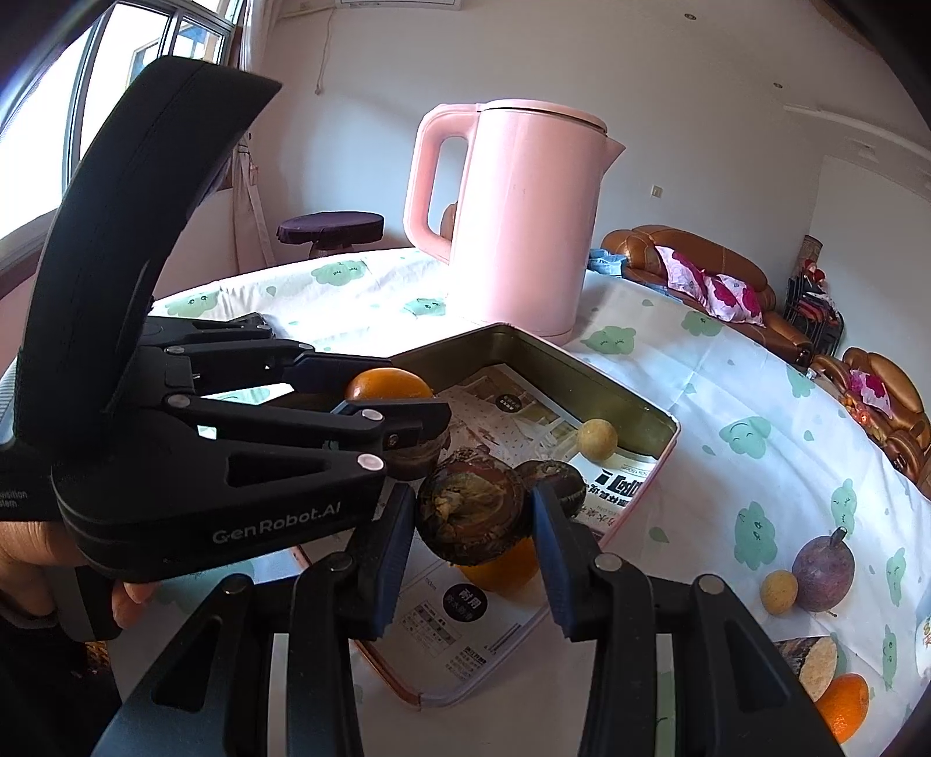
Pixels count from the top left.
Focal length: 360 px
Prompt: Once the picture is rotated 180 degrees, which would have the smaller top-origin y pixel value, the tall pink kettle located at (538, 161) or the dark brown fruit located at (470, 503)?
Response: the dark brown fruit

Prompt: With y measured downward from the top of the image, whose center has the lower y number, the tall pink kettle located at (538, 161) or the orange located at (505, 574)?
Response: the tall pink kettle

